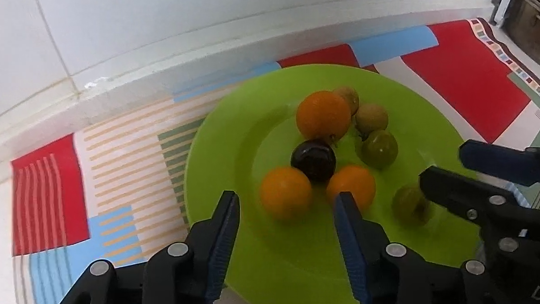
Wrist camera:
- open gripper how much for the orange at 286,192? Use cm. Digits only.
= 3
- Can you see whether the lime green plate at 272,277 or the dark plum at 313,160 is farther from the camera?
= dark plum
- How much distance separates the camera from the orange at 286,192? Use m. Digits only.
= 0.16
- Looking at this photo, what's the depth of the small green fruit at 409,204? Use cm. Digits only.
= 16
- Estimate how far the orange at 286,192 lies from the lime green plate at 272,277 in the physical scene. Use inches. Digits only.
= 2
